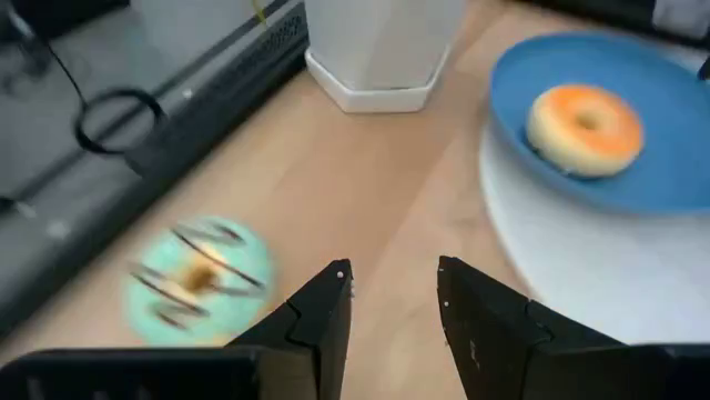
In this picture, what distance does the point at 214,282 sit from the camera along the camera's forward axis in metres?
0.203

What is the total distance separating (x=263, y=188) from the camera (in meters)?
0.274

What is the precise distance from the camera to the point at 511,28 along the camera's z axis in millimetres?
392

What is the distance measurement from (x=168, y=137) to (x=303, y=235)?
137 mm

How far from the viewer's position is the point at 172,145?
272 mm

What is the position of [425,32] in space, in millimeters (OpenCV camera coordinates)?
(48, -122, 257)

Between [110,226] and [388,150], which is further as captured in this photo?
[388,150]

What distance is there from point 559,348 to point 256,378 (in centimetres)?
4.6

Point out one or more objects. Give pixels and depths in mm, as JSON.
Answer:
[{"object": "green donut", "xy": [199, 277], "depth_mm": 205}]

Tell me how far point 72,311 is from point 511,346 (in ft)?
0.853

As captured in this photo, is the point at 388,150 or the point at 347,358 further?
the point at 388,150

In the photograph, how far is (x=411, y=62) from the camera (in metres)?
0.278

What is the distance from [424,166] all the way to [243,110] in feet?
0.520

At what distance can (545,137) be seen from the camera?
26.3 cm

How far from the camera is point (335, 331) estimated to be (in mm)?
76

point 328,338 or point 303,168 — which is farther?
point 303,168

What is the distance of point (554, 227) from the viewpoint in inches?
10.03

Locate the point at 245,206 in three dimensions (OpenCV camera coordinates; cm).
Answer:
(-8.3, 0.2, 26.5)
